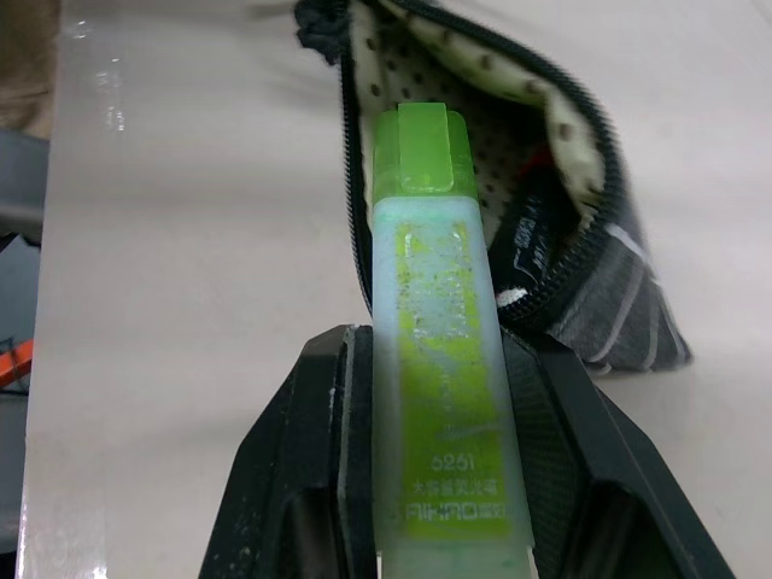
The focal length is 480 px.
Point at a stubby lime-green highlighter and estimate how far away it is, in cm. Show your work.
Location: (442, 363)
Edge pixels: (373, 341), (501, 340)
Span in pixels = sqrt((501 - 373)^2 + (341 - 340)^2) = 128 px
True span: about 2.2 cm
Depth = focal length * true span / span in pixels = 480 * 2.2 / 128 = 8.2 cm
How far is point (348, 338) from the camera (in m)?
0.087
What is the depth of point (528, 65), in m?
0.103
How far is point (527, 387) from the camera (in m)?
0.077
